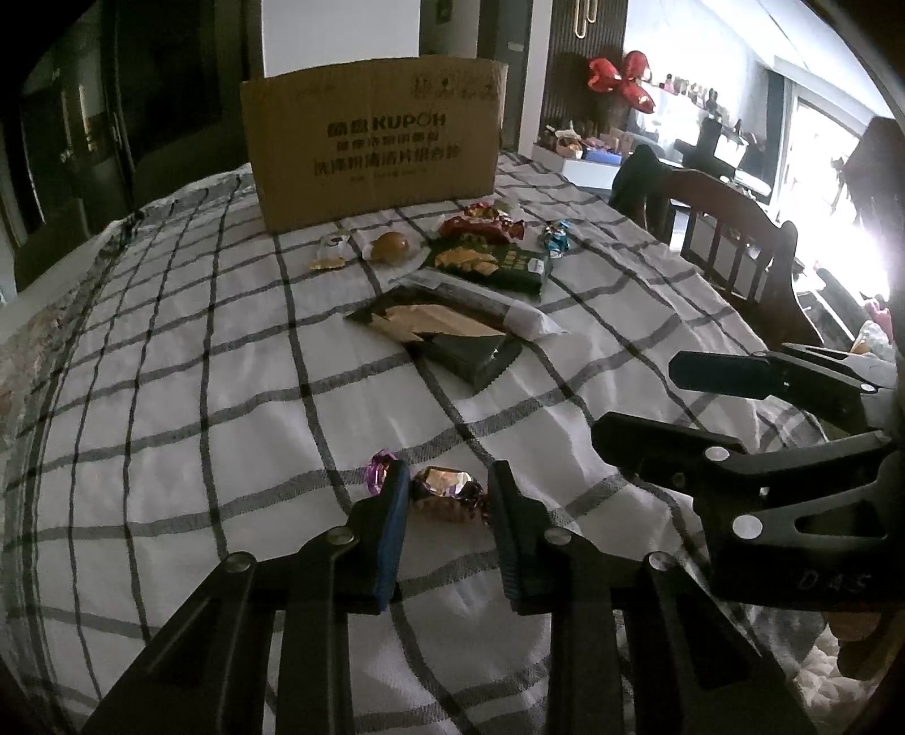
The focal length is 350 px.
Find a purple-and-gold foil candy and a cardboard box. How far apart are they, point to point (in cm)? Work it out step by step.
Purple-and-gold foil candy: at (375, 463), depth ≈ 13.4 cm
Cardboard box: at (362, 136), depth ≈ 23.4 cm
Gap in the image plane ≈ 24.5 cm
Depth gap = 23.4 - 13.4 = 10.0 cm
Total distance = √(gap in the image plane² + depth gap²) = √(24.5² + 10.0²) = 26.5 cm
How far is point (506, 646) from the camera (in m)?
0.096
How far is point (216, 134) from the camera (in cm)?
47.3
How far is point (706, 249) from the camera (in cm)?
142.9
